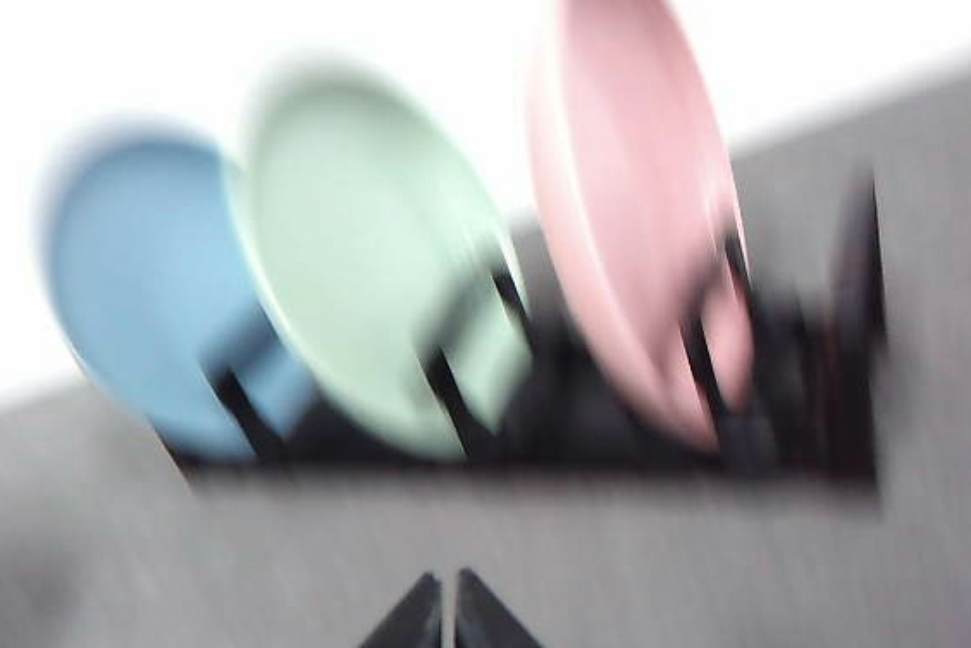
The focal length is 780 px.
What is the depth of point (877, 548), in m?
0.29
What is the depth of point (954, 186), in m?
0.50
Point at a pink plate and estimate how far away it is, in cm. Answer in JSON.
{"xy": [634, 188], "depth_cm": 36.8}
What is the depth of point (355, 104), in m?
0.42
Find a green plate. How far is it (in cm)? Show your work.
Pixel: (367, 219)
Edge pixels: (268, 105), (499, 418)
Span in the image = √((499 - 268)² + (418 - 105)²) = 389 px
True span ≈ 19.2 cm
Depth = focal length × true span / span in the image = 780 × 19.2 / 389 = 38.5 cm
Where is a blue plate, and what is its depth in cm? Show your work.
Pixel: (148, 274)
Edge pixels: (114, 144), (223, 459)
Span in the image = √((223 - 114)² + (459 - 144)²) = 333 px
True span ≈ 19.8 cm
Depth = focal length × true span / span in the image = 780 × 19.8 / 333 = 46.4 cm
